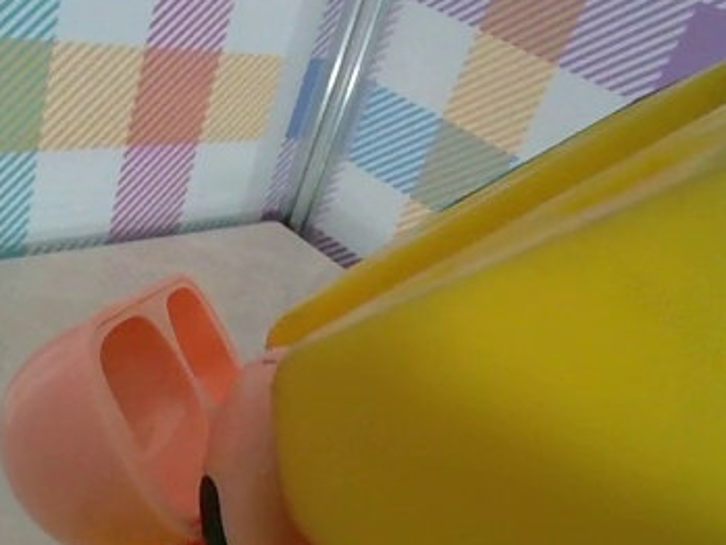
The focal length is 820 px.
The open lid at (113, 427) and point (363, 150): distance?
0.856 m
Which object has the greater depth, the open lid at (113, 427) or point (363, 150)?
point (363, 150)
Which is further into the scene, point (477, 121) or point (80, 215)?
point (477, 121)
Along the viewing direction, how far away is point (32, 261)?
0.646 m
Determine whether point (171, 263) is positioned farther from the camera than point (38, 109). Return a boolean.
true
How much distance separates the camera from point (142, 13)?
0.663 m
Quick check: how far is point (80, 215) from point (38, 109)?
0.111 m
